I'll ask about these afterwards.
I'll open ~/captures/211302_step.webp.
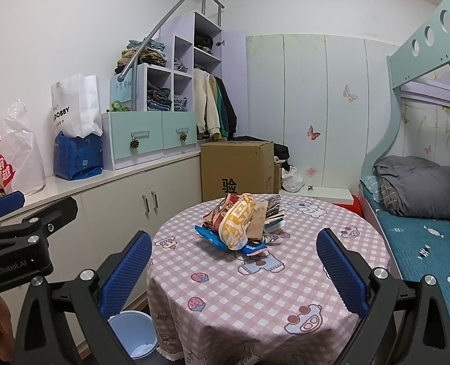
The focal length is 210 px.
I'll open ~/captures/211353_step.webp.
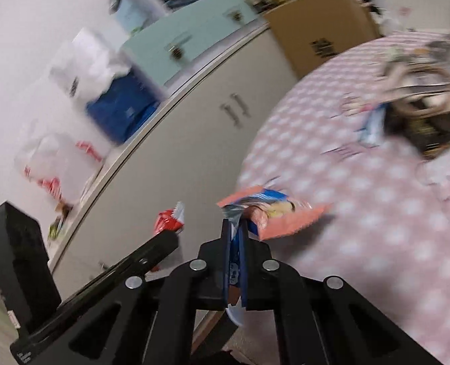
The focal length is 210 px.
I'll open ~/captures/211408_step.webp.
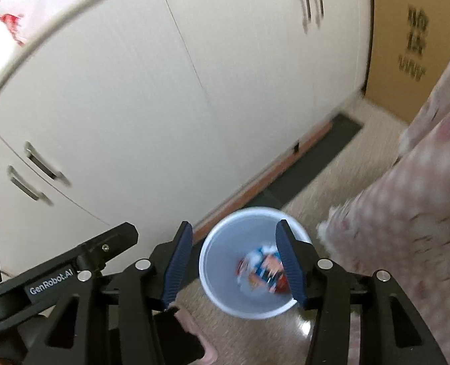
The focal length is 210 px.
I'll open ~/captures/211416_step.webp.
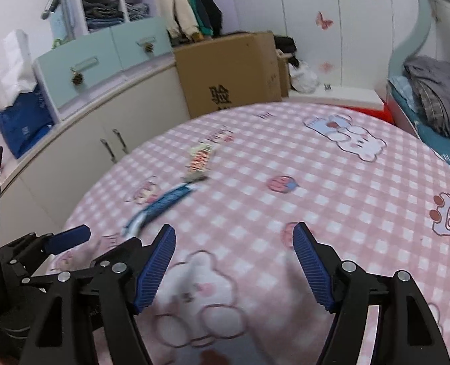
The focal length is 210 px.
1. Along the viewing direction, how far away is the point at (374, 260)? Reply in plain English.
The estimated depth of the point at (374, 260) from the camera is 0.4 feet.
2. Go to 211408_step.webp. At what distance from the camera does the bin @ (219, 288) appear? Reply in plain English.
Relative to the camera, the bin @ (219, 288) sits at a depth of 1.5 feet.
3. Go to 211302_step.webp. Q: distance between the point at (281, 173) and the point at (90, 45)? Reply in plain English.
Going straight from the point at (281, 173) to the point at (90, 45) covers 5.9 feet.
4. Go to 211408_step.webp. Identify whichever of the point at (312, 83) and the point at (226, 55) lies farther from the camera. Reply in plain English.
Of the pair the point at (312, 83) and the point at (226, 55), the one farther out is the point at (312, 83).
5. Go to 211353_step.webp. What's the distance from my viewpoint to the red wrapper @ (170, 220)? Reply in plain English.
The red wrapper @ (170, 220) sits 0.6 feet from the camera.
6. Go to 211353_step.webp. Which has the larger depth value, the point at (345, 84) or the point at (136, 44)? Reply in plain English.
Out of the point at (345, 84) and the point at (136, 44), the one further from the camera is the point at (136, 44).
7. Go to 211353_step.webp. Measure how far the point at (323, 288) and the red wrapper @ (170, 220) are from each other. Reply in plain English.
The direct distance between the point at (323, 288) and the red wrapper @ (170, 220) works out to 0.5 feet.
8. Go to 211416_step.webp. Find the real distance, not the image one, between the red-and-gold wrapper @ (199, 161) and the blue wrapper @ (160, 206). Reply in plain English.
Measured point to point, the red-and-gold wrapper @ (199, 161) and the blue wrapper @ (160, 206) are 0.3 feet apart.
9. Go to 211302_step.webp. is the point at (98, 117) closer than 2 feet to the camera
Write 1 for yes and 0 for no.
0
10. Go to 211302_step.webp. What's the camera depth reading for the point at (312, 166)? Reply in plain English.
The point at (312, 166) sits 5.9 feet from the camera.
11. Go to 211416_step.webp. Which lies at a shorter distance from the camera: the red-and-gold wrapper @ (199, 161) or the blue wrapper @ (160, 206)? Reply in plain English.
From the camera's viewpoint, the closer of the red-and-gold wrapper @ (199, 161) and the blue wrapper @ (160, 206) is the blue wrapper.
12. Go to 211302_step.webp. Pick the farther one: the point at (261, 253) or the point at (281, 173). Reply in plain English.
Between the point at (261, 253) and the point at (281, 173), the object deeper in the scene is the point at (281, 173).
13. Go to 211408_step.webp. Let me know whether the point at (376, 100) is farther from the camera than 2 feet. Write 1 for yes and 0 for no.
1
